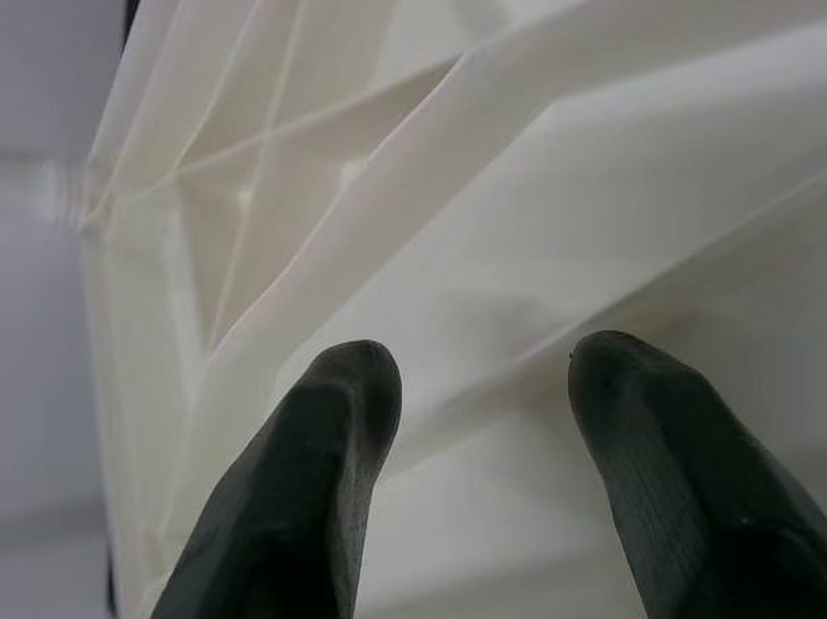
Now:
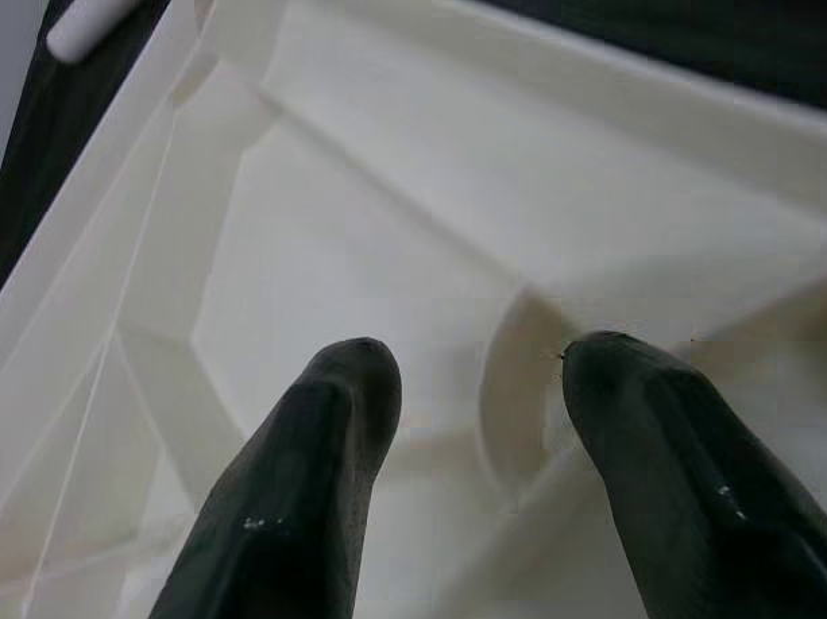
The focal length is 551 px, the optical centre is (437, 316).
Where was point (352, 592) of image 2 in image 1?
on the gripper
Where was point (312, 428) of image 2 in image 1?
on the gripper
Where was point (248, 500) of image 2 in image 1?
on the gripper
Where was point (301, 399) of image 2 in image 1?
on the gripper
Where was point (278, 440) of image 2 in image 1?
on the gripper
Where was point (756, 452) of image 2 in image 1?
on the gripper
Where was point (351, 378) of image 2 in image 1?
on the gripper
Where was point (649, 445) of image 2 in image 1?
on the gripper
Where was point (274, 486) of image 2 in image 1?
on the gripper
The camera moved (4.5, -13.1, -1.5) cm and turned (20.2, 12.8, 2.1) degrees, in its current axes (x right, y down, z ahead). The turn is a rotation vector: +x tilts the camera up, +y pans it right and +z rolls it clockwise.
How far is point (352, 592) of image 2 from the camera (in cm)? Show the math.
Match in image 1: it moves with the camera, so can't triangulate
Estimated depth ≈ 7.4 cm
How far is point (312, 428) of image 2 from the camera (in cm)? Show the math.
Match in image 1: it moves with the camera, so can't triangulate
Estimated depth ≈ 6.8 cm
